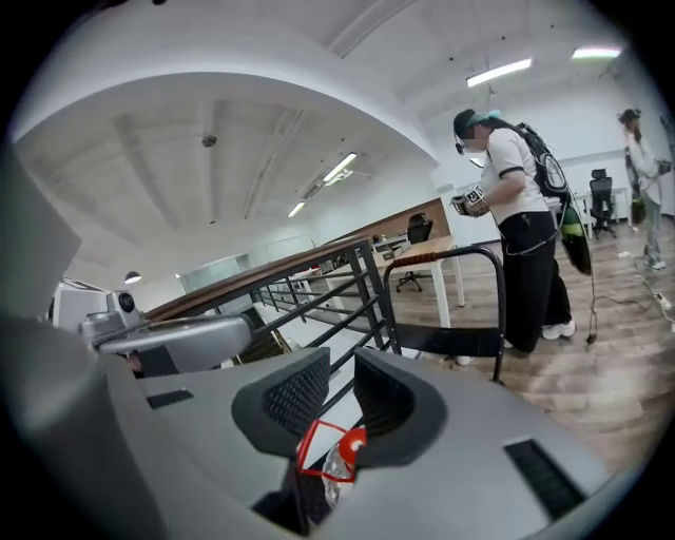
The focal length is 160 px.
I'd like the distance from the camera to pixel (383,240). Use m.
4.64 m
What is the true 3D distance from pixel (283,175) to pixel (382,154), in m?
2.88 m
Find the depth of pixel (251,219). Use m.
5.59 m
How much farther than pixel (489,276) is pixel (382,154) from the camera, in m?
2.24 m
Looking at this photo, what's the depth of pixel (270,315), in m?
3.51 m
